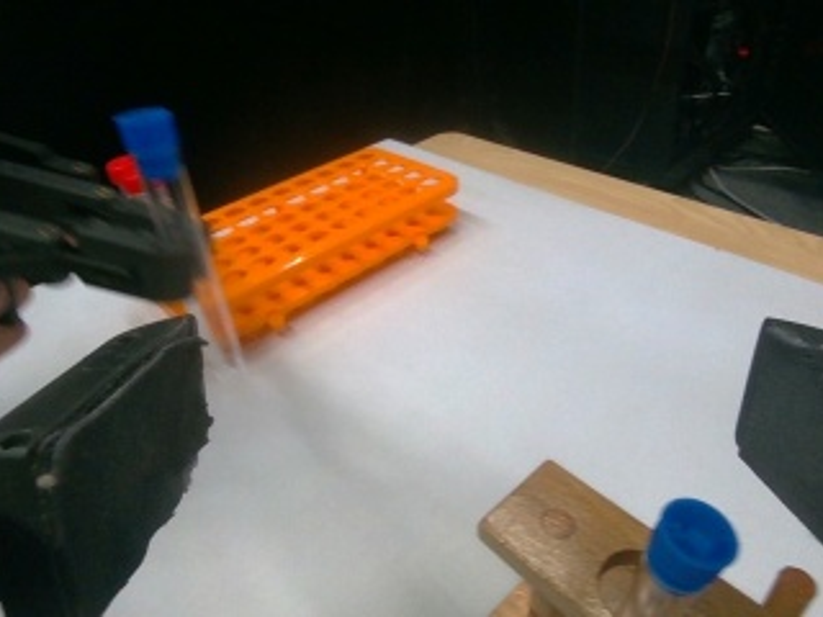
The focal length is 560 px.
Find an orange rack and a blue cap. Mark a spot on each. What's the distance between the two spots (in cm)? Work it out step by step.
Orange rack: at (325, 224), depth ≈ 41.8 cm
Blue cap: at (693, 546), depth ≈ 12.0 cm
Offset across the image ≈ 17.0 cm
Depth offset = 41.8 − 12.0 = 29.8 cm
Distance = √(offset across the image² + depth offset²) = √(17.0² + 29.8²) = 34.3 cm
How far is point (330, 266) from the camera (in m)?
0.417
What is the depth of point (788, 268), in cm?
42.1
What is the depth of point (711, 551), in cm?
11.8
